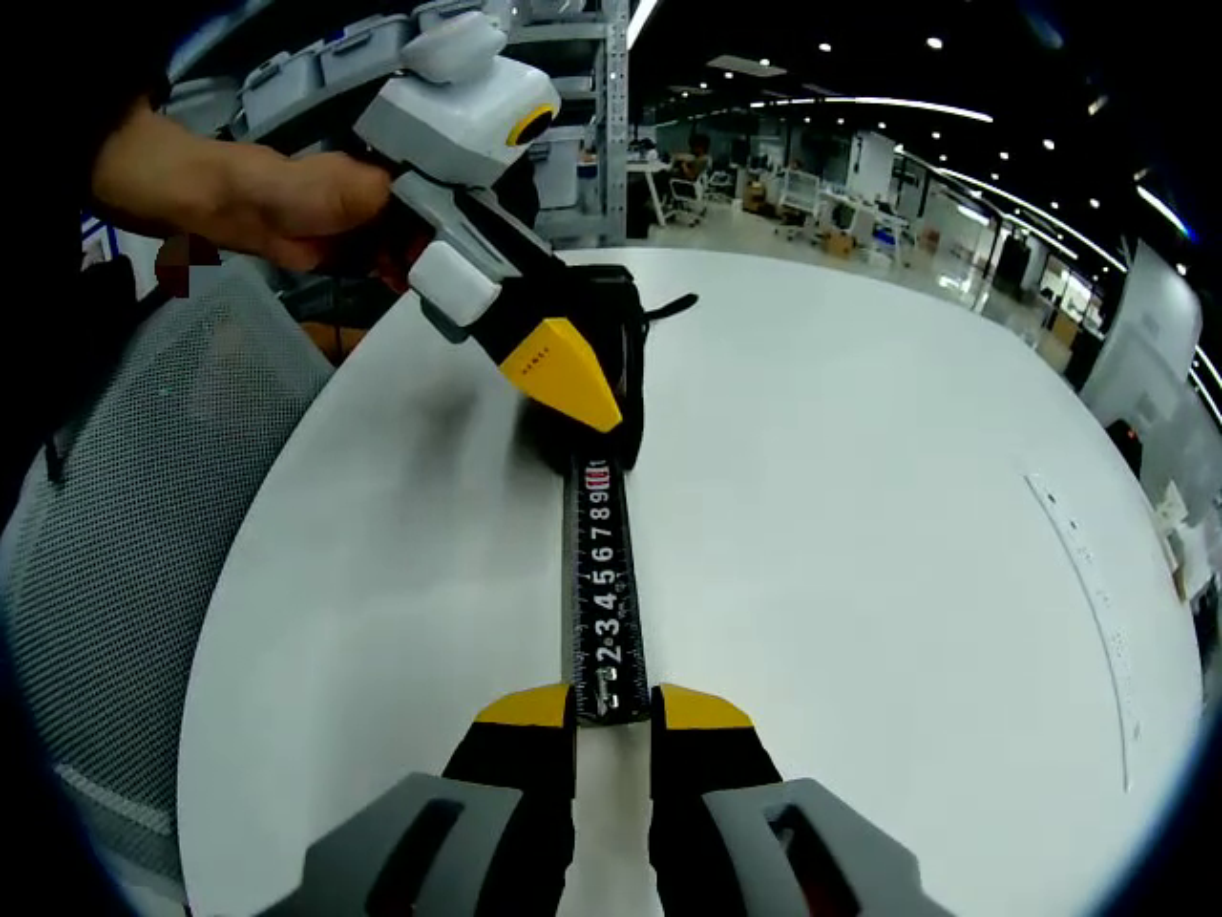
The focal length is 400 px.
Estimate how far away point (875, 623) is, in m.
0.145
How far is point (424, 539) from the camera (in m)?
0.172
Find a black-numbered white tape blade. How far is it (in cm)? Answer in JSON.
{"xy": [608, 648], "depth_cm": 11.8}
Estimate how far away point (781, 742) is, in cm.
11.6
